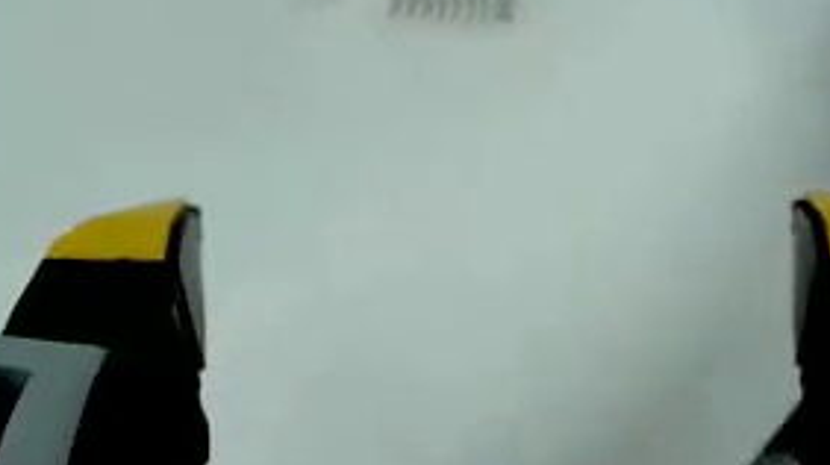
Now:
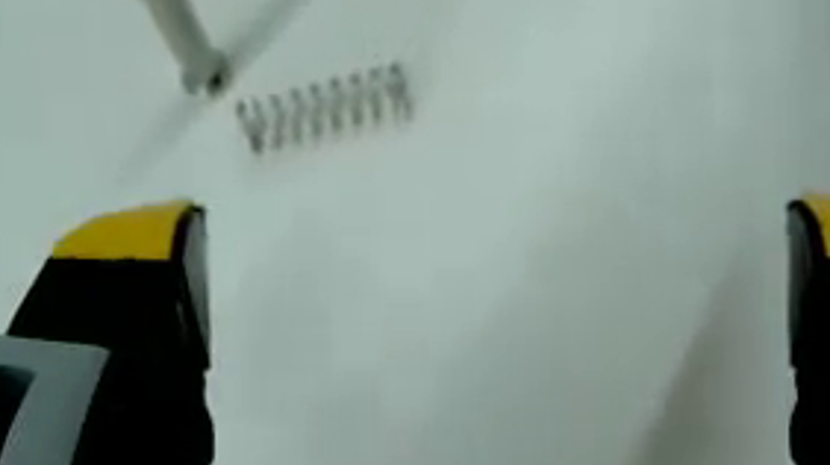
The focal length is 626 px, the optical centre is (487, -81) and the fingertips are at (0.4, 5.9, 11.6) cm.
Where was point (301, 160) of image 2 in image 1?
[424, 31]
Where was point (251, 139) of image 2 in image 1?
[392, 5]
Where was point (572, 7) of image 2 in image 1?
out of view
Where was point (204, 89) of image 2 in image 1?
out of view
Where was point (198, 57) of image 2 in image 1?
out of view
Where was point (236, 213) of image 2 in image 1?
[367, 54]
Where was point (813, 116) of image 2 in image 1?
[803, 150]
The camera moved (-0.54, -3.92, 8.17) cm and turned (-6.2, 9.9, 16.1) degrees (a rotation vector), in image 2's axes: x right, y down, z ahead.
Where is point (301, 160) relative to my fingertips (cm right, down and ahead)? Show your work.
In image 1: (424, 31)
Lens distortion: too large to triangulate
Depth by eye ≈ 16.5 cm
Right of the camera ≈ -5.3 cm
Down from the camera ≈ 6.9 cm
Offset = (right, down, depth) - fingertips = (-5.3, 6.9, 16.5) - (0.4, 5.9, 11.6) = (-5.7, 1.0, 4.9) cm
Between the fingers? no
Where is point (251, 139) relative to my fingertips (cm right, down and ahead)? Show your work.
In image 1: (392, 5)
Lens distortion: too large to triangulate
Depth by eye ≈ 16.4 cm
Right of the camera ≈ -6.8 cm
Down from the camera ≈ 6.4 cm
Offset = (right, down, depth) - fingertips = (-6.8, 6.4, 16.4) - (0.4, 5.9, 11.6) = (-7.2, 0.5, 4.8) cm
Between the fingers? no
